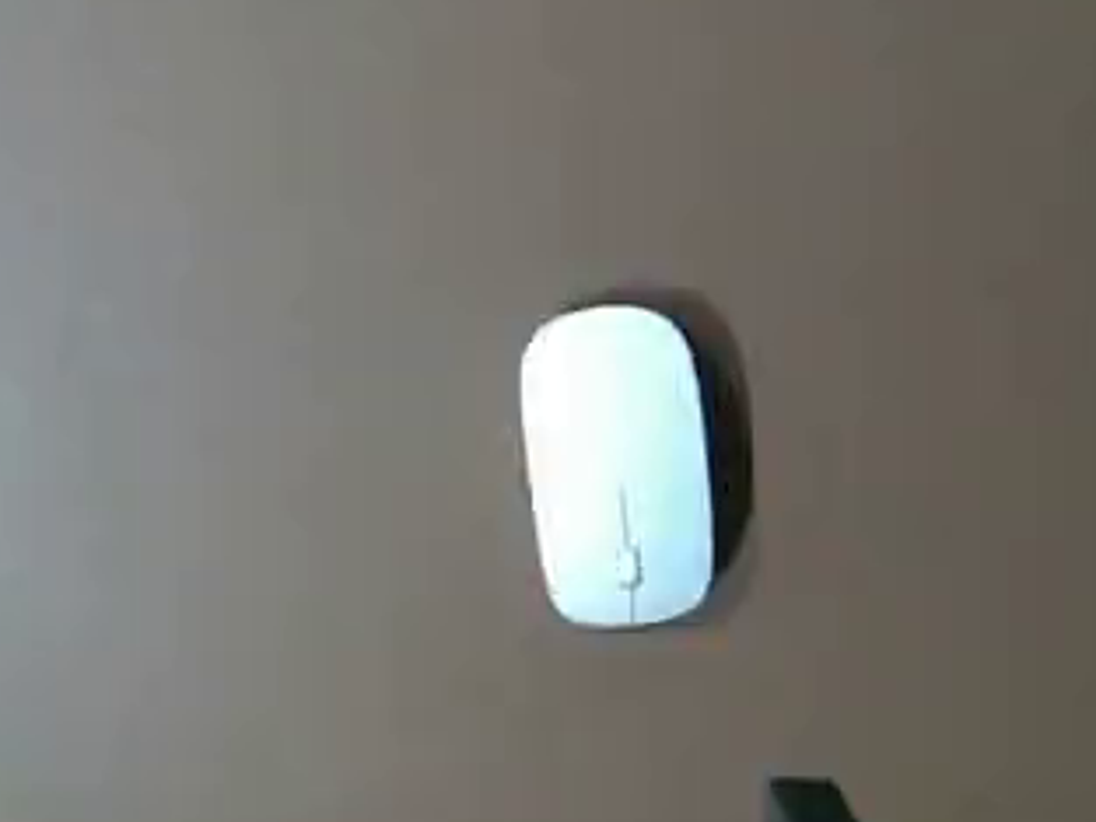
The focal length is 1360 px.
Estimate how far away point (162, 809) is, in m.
0.50
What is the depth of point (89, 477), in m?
0.47
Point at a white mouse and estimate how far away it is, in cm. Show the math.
Location: (607, 376)
Opposite edges: (602, 306), (633, 622)
Apparent size = √((633 − 602)² + (622 − 306)²) = 318 px
Real size ≈ 11.1 cm
Distance from the camera = focal length × real size ÷ apparent size = 1360 × 11.1 ÷ 318 = 47.5 cm
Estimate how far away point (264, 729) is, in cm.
49.1
